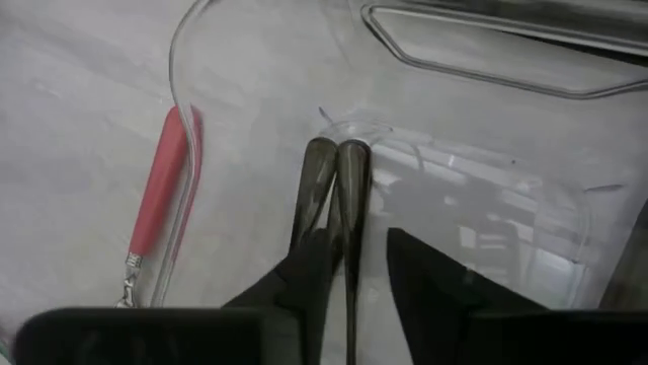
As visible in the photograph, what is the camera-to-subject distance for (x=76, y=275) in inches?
8.92

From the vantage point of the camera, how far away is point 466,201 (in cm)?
17.1

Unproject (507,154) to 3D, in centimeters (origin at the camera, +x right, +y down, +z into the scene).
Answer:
(9.4, -1.5, 16.7)

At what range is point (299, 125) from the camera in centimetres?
19.5

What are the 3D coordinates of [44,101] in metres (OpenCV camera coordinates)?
(-0.213, -0.063, 0.245)

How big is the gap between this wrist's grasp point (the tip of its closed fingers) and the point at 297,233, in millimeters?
74

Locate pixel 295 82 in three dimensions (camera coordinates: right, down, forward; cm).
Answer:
(-1.8, -6.1, 19.7)

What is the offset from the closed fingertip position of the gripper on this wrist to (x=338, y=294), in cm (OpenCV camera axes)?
(-0.3, 4.0, 6.4)

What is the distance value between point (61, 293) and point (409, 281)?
25.9 cm

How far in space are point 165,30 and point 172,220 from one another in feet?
0.425

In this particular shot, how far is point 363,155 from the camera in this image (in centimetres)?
17.4

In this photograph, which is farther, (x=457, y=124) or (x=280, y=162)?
(x=280, y=162)

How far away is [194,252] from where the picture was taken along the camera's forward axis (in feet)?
0.676

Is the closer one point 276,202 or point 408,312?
point 408,312

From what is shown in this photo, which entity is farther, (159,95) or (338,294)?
(159,95)

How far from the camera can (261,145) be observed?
20.0 centimetres

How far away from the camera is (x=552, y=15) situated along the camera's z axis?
14.7cm

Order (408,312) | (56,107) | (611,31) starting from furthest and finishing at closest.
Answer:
(56,107), (611,31), (408,312)

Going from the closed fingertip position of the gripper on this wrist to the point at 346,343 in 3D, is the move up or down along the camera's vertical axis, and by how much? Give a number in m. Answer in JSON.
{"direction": "down", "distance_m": 0.068}

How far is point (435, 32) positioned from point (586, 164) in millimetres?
102

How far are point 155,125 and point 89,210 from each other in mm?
78

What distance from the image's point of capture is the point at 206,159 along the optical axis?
0.208m

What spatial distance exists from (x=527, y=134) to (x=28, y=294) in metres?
0.343

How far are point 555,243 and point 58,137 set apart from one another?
1.074 feet

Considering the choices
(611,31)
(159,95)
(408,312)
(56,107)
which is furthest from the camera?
(56,107)

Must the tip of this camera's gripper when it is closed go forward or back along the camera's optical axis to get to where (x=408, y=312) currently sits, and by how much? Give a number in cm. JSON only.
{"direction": "back", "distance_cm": 2.0}

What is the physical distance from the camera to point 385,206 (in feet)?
0.586
